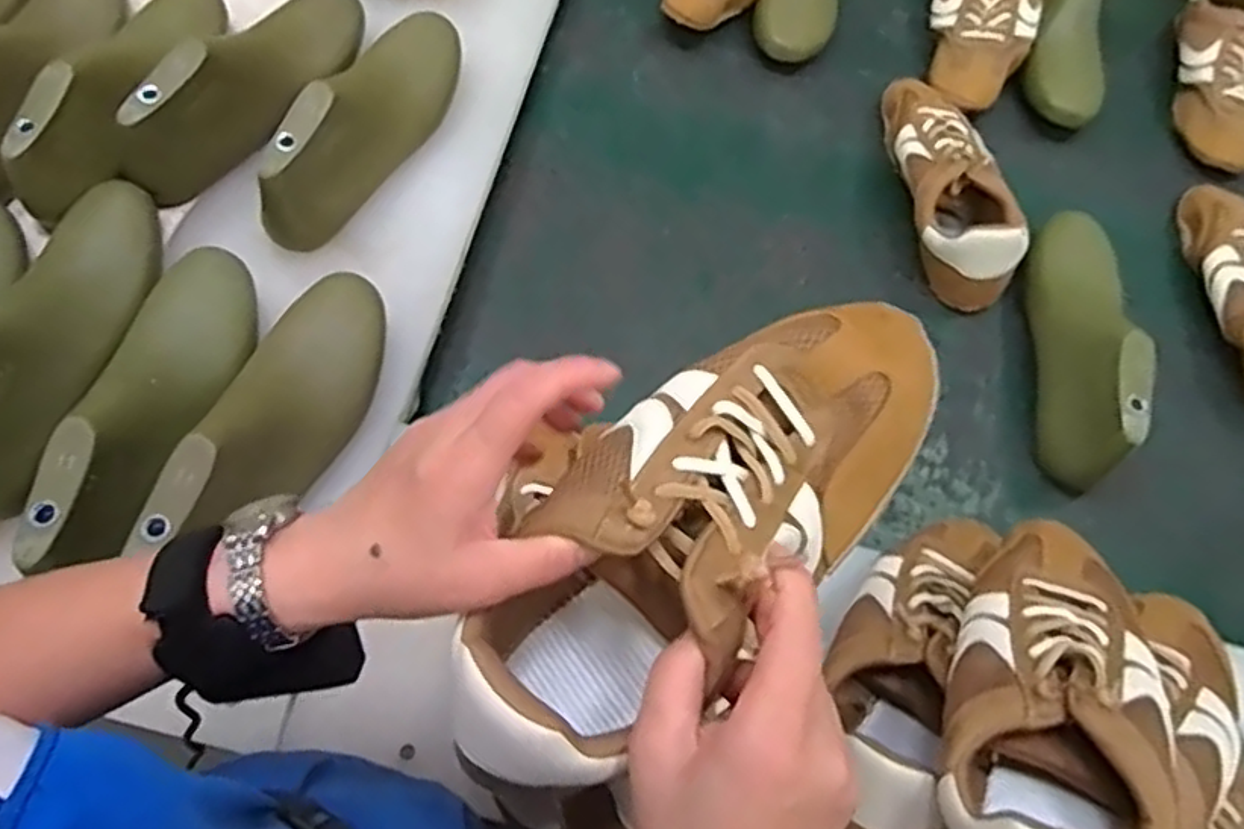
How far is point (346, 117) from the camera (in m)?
0.674
